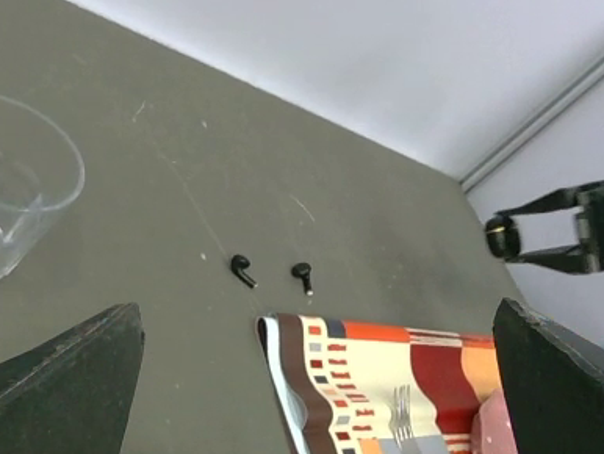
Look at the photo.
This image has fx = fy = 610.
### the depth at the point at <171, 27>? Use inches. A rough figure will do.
Approx. 28 in

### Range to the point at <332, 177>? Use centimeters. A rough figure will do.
Approx. 75 cm

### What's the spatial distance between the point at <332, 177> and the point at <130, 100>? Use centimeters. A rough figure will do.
Approx. 27 cm

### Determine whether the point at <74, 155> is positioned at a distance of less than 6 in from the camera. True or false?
False

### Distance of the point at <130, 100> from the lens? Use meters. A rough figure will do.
Approx. 0.58 m

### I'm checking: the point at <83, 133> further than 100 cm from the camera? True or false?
False

